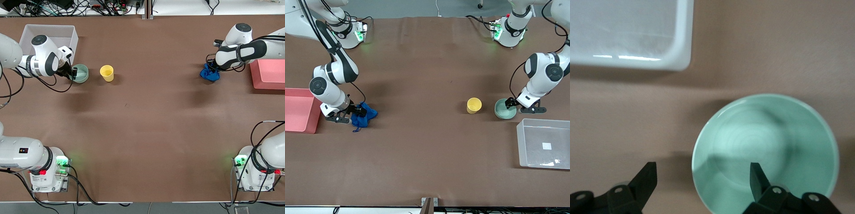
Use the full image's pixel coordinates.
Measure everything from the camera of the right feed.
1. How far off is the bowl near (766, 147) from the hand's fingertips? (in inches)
2.9
